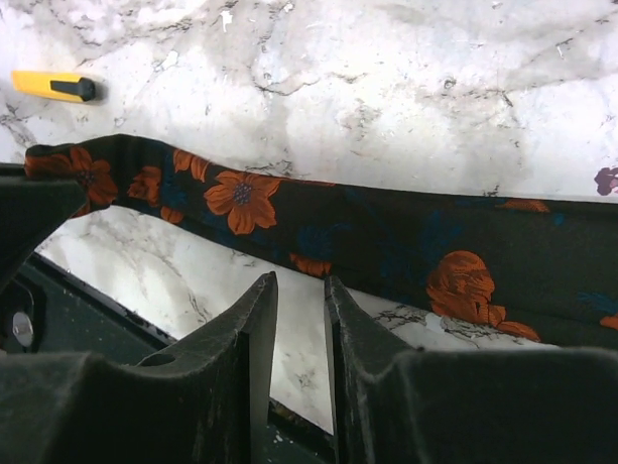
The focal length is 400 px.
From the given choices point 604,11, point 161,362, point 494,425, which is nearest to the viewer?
point 494,425

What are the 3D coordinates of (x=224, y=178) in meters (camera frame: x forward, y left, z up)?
(0.184, 0.039, 0.025)

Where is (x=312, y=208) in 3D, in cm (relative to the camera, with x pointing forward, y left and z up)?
(16.1, -0.1, 1.0)

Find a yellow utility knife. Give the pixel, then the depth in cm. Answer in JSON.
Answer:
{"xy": [54, 85], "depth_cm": 24.4}

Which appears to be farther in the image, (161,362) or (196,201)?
(196,201)

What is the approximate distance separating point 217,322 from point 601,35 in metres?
0.140

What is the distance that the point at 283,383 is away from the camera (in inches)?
7.73

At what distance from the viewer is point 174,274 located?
22.7cm

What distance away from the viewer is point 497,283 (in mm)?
131

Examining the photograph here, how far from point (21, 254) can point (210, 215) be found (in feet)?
0.254

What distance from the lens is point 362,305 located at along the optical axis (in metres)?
0.169

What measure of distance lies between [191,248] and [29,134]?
17.6 cm

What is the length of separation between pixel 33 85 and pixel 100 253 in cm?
12.0

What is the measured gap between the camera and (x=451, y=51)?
13.9cm

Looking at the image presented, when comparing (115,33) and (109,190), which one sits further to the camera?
(115,33)

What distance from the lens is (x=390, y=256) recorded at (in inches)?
5.85

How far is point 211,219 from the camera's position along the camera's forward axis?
194 millimetres

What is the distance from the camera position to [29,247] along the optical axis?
157 millimetres
